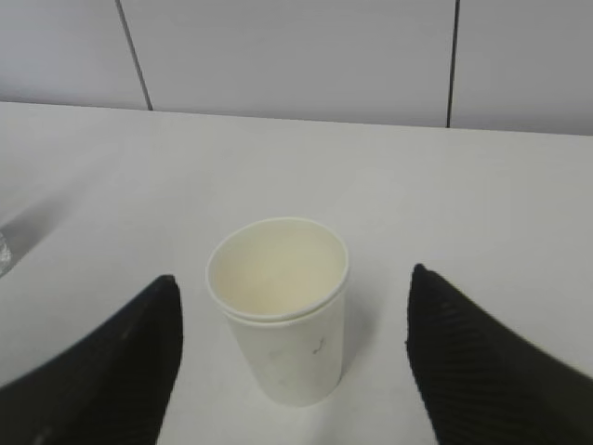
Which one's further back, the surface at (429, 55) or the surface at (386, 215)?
The surface at (429, 55).
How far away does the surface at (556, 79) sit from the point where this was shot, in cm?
45.7 cm.
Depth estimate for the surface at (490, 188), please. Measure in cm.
41.0 cm.
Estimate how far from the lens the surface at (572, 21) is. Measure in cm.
42.3 cm.
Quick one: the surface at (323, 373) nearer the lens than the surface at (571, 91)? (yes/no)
Yes.
